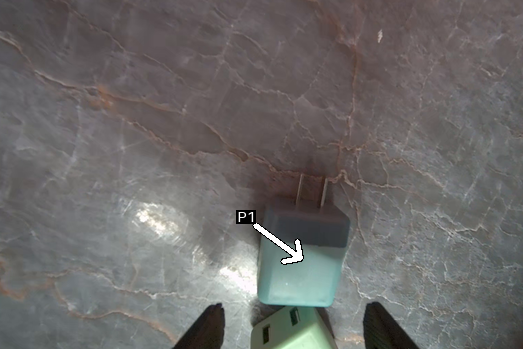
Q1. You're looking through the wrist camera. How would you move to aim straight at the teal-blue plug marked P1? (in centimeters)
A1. Right: 0.3 cm / up: 0.9 cm.

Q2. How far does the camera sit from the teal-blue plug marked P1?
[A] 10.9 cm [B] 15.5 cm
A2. A

